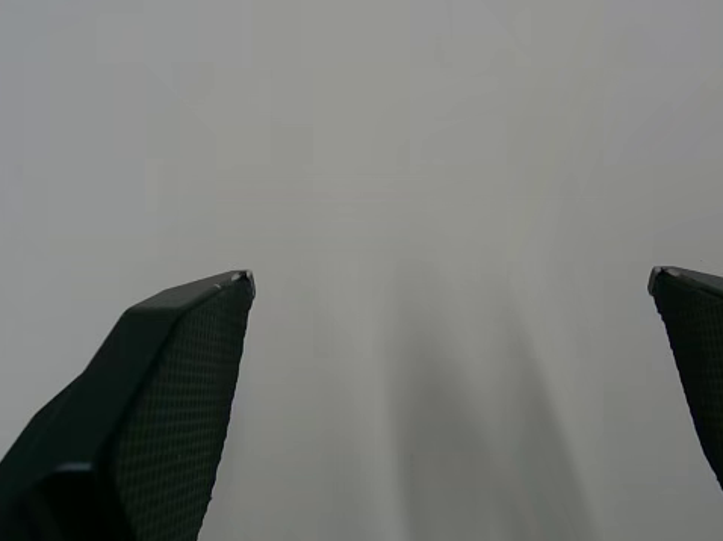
Q1. what depth is the spot at pixel [454, 389] at
Use centimetres.
A1. 15

Q2. The spot at pixel [412, 419] — depth in centimetres?
A2. 15

Q3. What's the range from the camera to the spot at pixel [521, 419] in centimetres?
A3. 14

Q4. Estimate the distance between the camera and the spot at pixel [478, 260]. Use centimetres.
A4. 16

Q5. Looking at this photo, what's the depth of the spot at pixel [191, 535] in centimetres?
A5. 8

